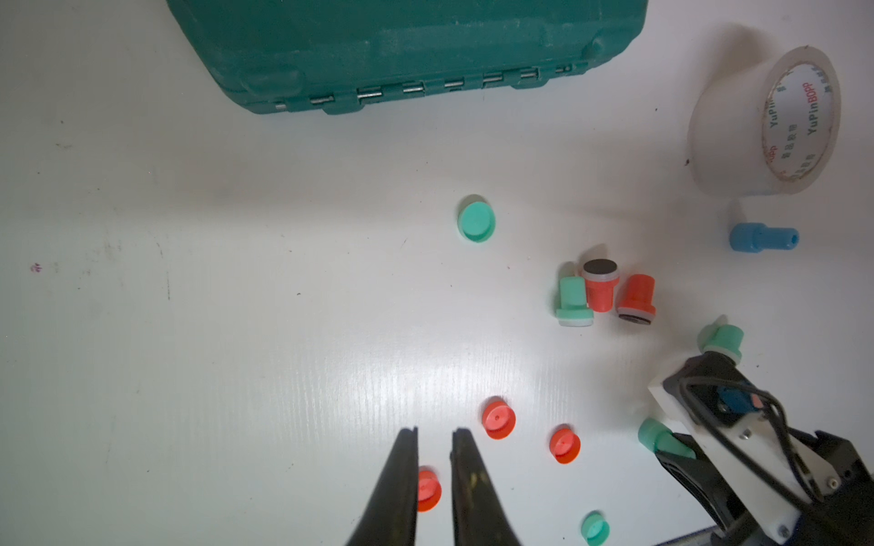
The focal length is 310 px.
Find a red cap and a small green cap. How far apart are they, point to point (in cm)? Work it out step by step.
Red cap: at (499, 417), depth ≈ 24.5 cm
Small green cap: at (478, 214), depth ≈ 21.7 cm
Difference in the image plane ≈ 14.9 cm
Depth difference = 24.5 - 21.7 = 2.8 cm
Distance = sqrt(difference in the image plane^2 + depth difference^2) = sqrt(14.9^2 + 2.8^2) = 15.2 cm
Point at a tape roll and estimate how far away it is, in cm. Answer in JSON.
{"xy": [784, 141], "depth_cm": 26.3}
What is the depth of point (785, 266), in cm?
31.6
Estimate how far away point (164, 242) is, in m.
0.173
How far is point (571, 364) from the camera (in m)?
0.259
